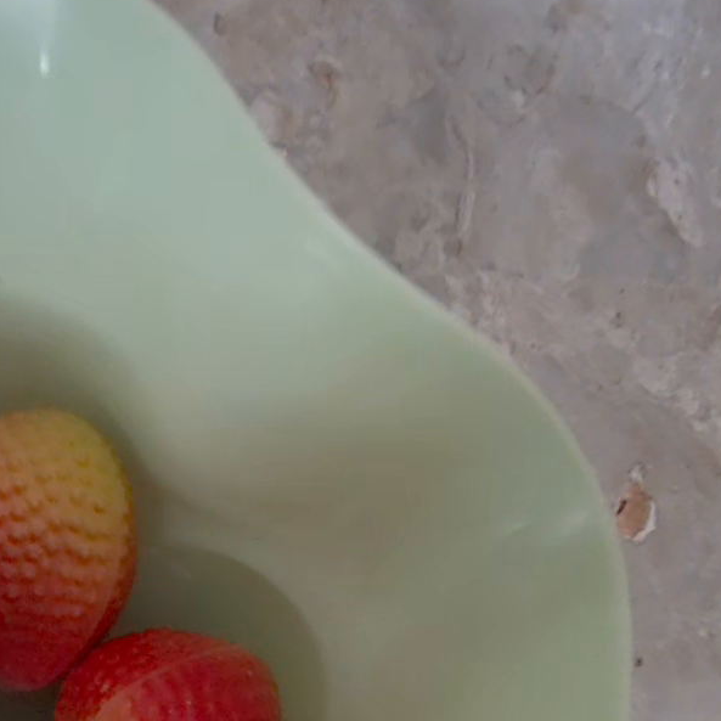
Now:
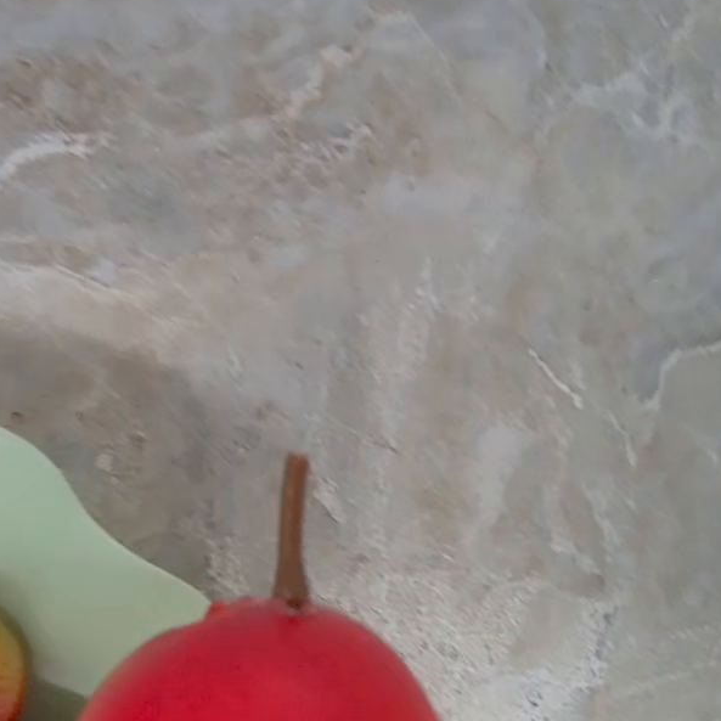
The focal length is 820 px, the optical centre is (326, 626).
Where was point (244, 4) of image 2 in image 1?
out of view
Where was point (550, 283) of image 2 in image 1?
out of view
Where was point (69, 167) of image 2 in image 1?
out of view
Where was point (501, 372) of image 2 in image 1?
out of view
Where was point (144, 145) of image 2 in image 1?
out of view
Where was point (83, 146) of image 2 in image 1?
out of view
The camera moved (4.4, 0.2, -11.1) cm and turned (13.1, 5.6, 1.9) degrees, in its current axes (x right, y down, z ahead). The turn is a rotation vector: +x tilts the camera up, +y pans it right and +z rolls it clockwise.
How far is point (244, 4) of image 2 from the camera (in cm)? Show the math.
Match in image 1: out of view, so can't triangulate
Depth by eye ≈ 28.7 cm
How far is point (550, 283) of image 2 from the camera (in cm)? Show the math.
Match in image 1: out of view, so can't triangulate
Depth by eye ≈ 29.4 cm
